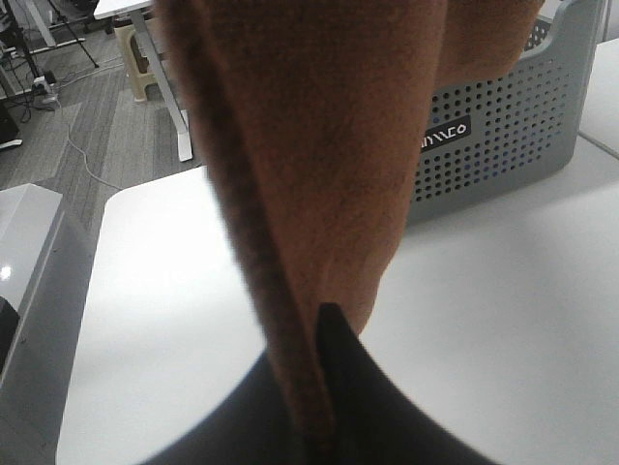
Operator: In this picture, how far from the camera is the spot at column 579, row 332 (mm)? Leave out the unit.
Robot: 380
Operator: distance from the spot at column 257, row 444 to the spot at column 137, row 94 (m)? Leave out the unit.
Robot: 2.970
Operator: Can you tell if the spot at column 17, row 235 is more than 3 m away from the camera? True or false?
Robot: False.
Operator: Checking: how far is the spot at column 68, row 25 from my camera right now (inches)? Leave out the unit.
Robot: 156.9
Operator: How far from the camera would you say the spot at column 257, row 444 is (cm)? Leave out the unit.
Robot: 6.4
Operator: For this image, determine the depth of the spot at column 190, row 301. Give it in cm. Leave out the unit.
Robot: 49.7
